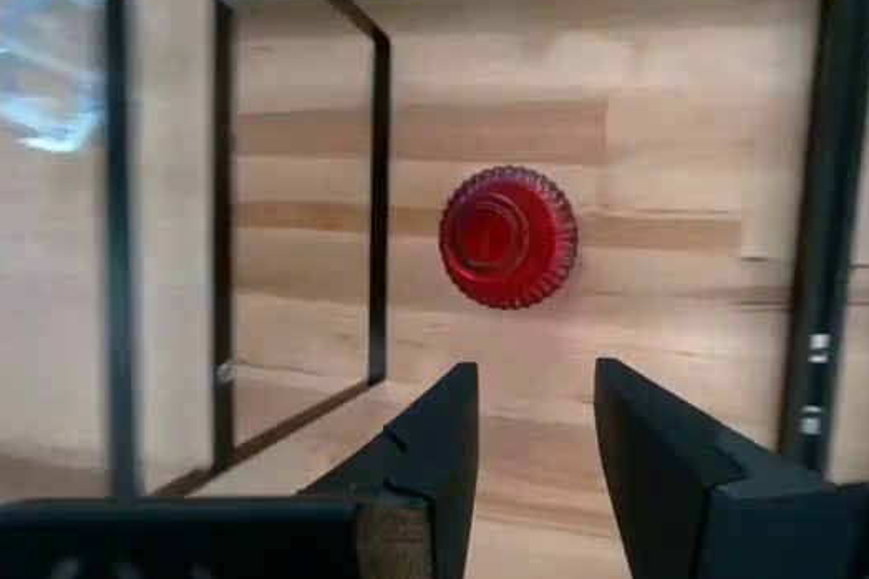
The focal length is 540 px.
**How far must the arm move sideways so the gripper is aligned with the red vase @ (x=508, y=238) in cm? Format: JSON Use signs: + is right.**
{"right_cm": -0.3}

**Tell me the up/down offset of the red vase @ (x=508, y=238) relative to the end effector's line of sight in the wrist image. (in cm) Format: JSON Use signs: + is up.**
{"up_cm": 0.4}

